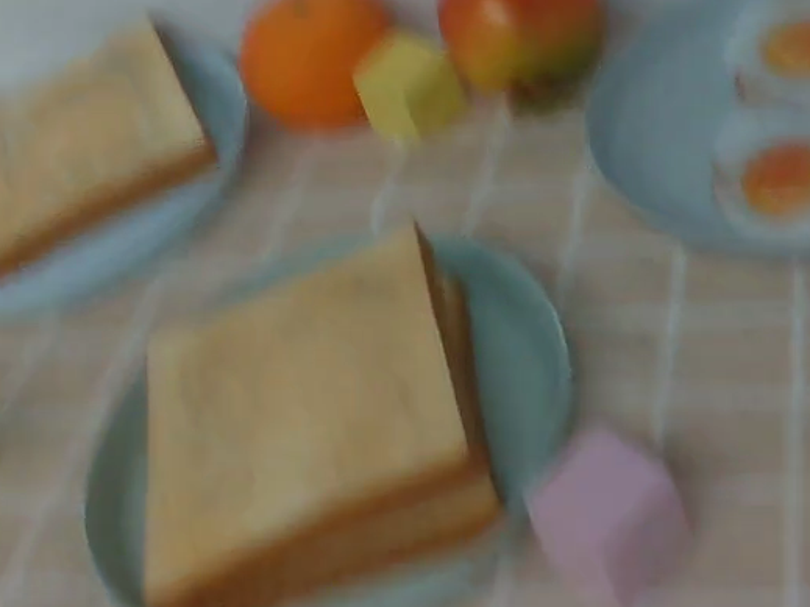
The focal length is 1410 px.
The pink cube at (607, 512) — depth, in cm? 43.8
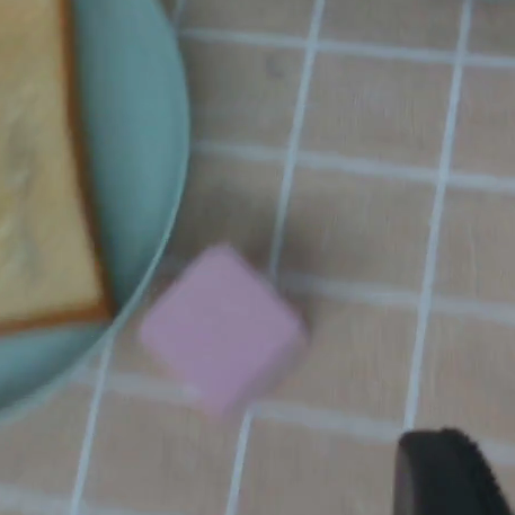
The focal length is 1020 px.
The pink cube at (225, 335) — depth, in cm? 28.7
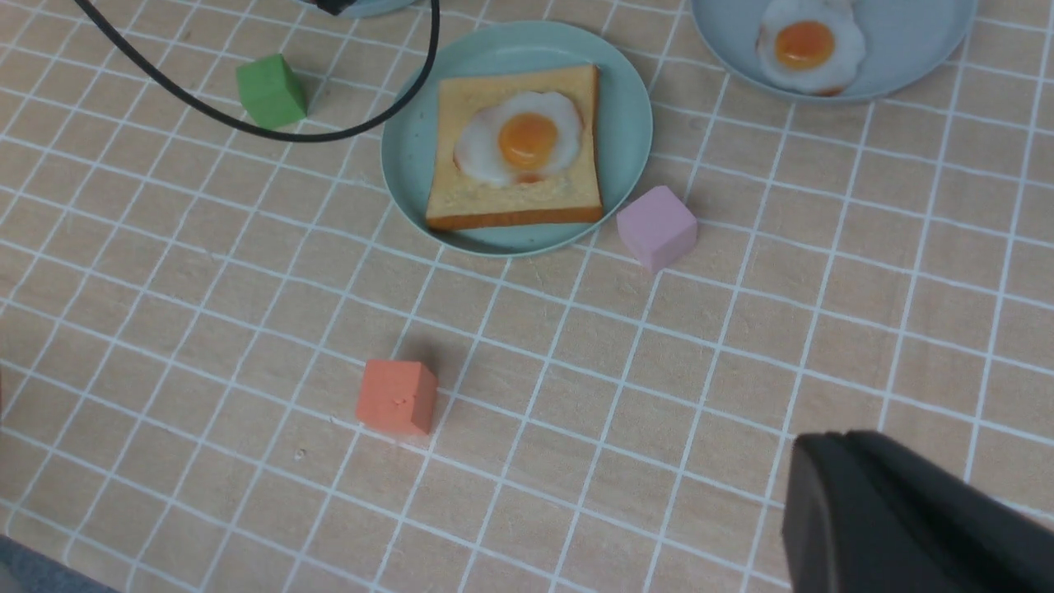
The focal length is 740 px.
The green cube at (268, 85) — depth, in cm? 53.0
